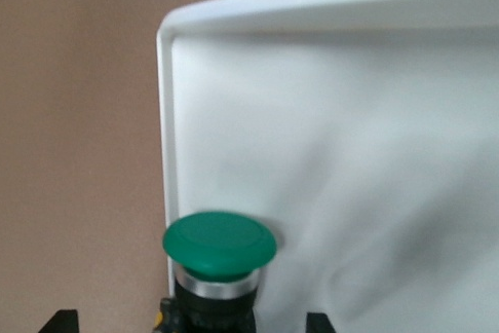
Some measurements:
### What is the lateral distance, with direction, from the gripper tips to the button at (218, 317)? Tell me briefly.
Should be 0.9 cm right.

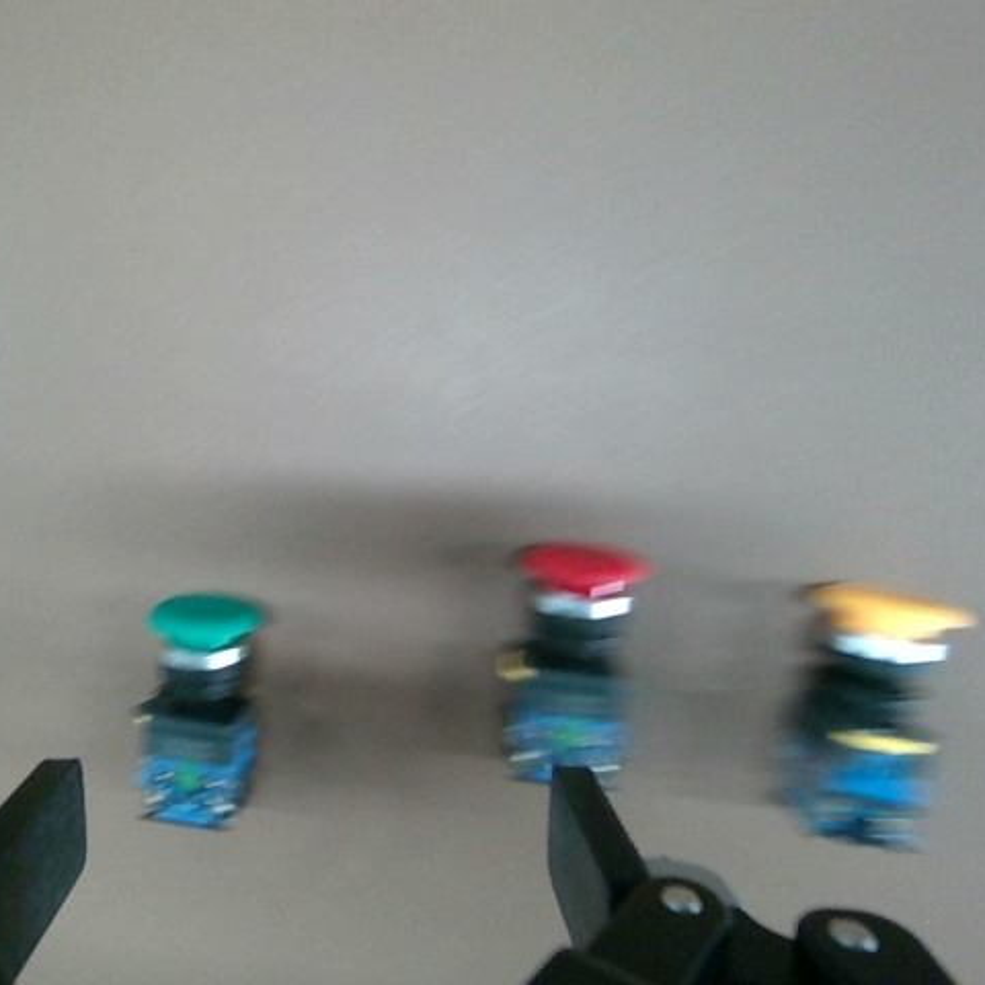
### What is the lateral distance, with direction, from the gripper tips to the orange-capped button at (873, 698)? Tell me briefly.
Should be 17.3 cm right.

